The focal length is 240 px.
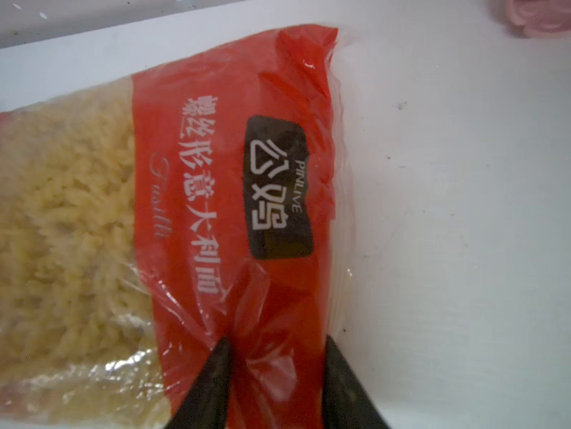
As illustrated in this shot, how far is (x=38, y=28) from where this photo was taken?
8.32 inches

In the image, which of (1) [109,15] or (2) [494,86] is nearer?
(2) [494,86]

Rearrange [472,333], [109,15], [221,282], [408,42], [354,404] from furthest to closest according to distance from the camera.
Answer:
[109,15] → [408,42] → [472,333] → [221,282] → [354,404]

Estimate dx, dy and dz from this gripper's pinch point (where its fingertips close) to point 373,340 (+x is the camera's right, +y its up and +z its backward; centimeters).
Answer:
(4.4, -0.2, -1.3)

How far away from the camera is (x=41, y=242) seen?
9.6 cm

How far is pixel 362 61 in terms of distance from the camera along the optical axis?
12.9 cm

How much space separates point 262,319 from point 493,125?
0.126 meters

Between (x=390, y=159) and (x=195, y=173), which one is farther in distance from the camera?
(x=390, y=159)

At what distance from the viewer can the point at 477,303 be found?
0.334ft

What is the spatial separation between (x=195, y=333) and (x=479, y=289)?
0.112 metres

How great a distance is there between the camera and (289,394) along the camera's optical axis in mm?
73

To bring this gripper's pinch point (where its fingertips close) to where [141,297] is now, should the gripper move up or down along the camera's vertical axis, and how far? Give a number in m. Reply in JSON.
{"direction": "up", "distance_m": 0.020}

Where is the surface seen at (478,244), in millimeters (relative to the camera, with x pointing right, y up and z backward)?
(80, -11, -105)

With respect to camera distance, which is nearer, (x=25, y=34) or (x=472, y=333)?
(x=472, y=333)

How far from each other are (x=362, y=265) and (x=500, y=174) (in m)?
0.068

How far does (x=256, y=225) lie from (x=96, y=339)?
0.251ft

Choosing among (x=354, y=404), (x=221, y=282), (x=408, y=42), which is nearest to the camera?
(x=354, y=404)

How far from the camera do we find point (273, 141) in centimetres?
8.6

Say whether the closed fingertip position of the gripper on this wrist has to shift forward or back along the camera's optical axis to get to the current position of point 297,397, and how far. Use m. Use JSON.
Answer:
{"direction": "back", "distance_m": 0.022}

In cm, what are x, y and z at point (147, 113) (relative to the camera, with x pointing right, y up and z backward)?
(-5.8, 3.9, -9.7)

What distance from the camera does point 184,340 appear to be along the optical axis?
0.083 m

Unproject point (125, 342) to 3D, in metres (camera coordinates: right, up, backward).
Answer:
(-0.061, -0.046, -0.090)

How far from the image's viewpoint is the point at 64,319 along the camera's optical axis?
3.59 inches

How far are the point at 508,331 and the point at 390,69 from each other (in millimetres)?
120

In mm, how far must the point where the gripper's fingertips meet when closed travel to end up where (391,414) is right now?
57

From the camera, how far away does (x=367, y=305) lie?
0.362 feet
